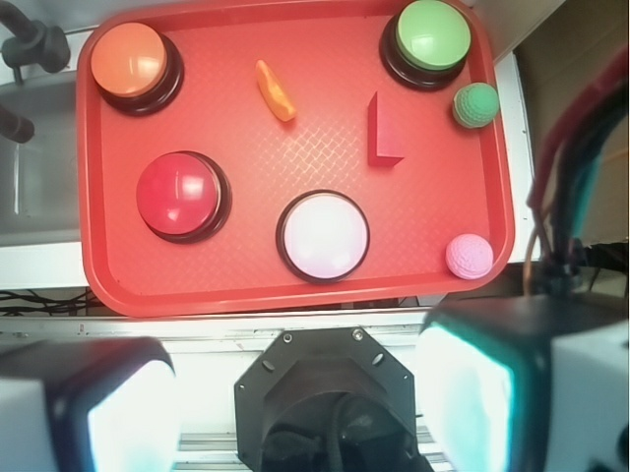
> The surface at (x=163, y=167) vs the surface at (x=349, y=72): is the first one nearer the camera? Yes or no?
yes
> How far into the scene is the orange button @ (x=133, y=61), counting from the camera? Measure in mm. Answer in a sentence.
I'd say 278 mm.
> So how far away from us is the surface at (x=212, y=387) in this picture? Measure in mm. Tell me briefly.
Estimated at 294 mm.
> What depth does the camera see the red tray @ (x=246, y=284) at? Measure in mm. Answer in a sentence.
The depth is 302 mm.
